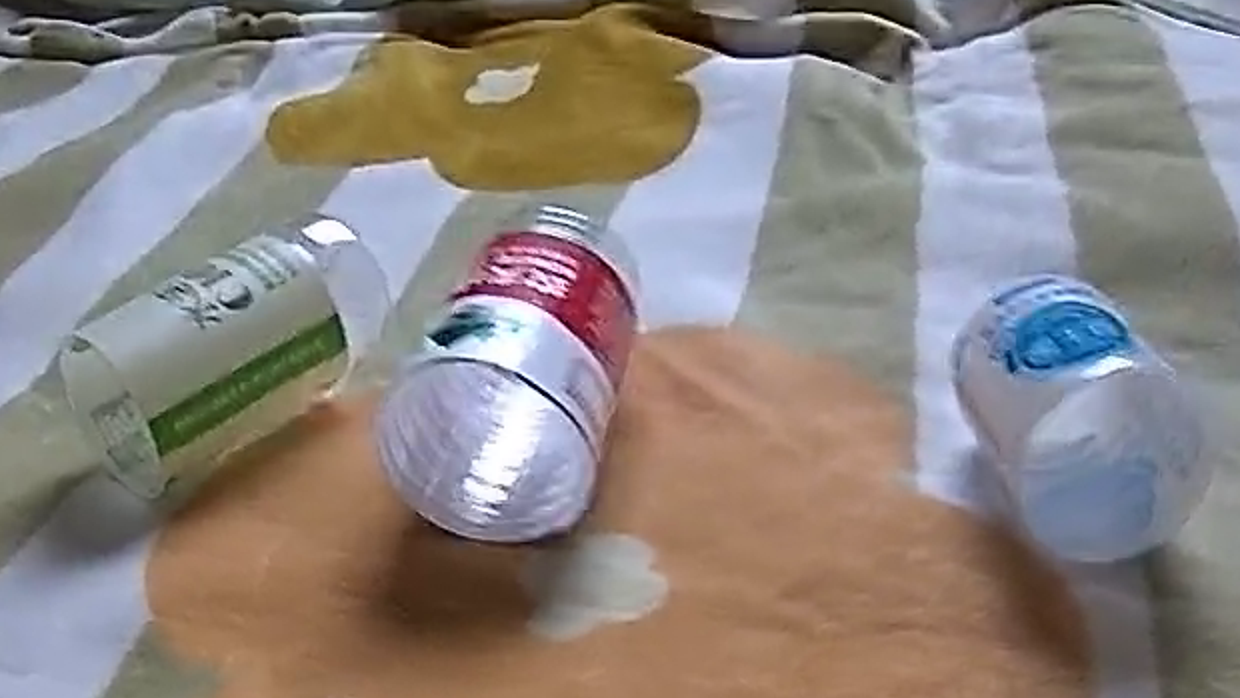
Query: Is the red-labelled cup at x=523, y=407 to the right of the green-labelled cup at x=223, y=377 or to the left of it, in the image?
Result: right
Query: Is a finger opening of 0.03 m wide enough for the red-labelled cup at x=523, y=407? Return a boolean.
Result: false
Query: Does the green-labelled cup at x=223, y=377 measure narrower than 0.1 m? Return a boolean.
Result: true
